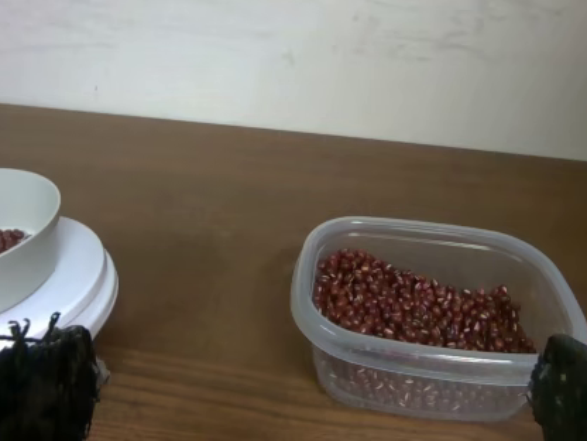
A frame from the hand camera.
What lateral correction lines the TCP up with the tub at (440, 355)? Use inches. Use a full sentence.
The left/right gap between the gripper fingers and the tub at (440, 355) measures 2.2 inches right.

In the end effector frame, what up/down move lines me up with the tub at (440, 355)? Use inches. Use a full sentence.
In the eye-in-hand camera, the up/down gap between the gripper's aim and the tub at (440, 355) is 3.7 inches down.

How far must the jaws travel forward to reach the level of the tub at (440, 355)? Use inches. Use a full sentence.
Along the tool axis, the tub at (440, 355) sits beyond the tool tip by 3.7 inches.

